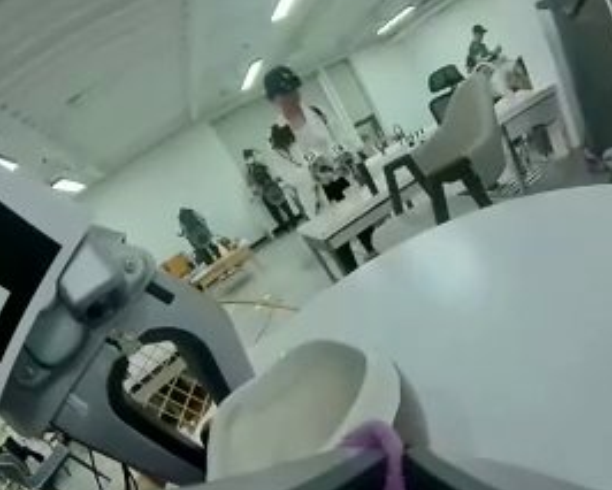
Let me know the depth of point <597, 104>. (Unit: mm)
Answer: 1433 millimeters
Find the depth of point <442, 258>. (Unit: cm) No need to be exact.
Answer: 34 centimeters
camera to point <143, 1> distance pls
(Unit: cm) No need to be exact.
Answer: 268 centimeters
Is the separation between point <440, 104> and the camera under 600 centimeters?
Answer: Yes
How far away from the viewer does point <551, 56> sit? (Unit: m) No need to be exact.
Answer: 1.86 meters
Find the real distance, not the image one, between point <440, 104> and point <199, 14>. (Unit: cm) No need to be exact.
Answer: 263 centimeters
